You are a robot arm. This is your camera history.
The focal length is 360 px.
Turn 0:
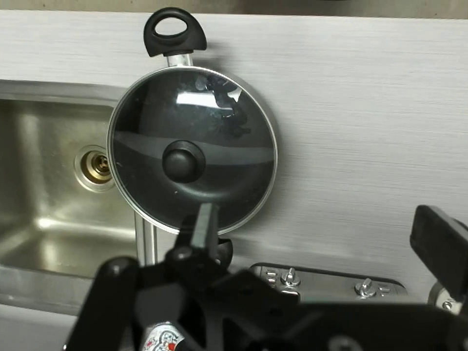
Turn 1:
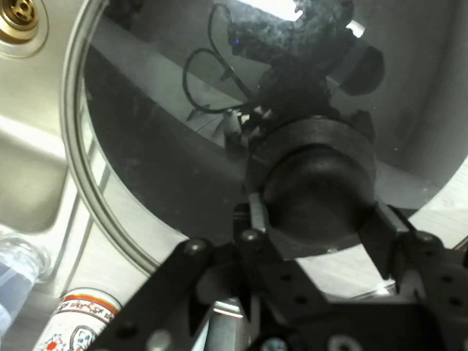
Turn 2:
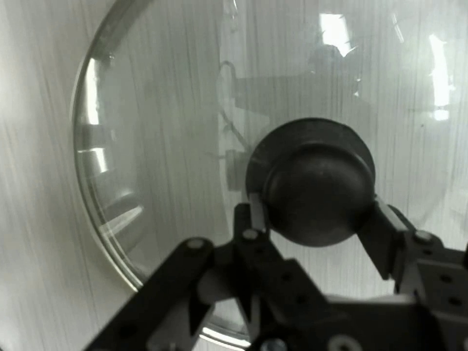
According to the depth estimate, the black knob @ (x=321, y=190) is 14.8 centimetres from the camera.
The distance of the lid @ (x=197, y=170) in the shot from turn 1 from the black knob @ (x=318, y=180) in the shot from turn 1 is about 7.5 centimetres.
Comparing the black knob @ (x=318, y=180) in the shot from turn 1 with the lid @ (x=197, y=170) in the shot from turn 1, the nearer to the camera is the black knob.
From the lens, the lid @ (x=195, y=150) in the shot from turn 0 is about 46.2 centimetres away.
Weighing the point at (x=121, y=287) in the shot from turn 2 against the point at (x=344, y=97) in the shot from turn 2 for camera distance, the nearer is the point at (x=344, y=97) in the shot from turn 2.
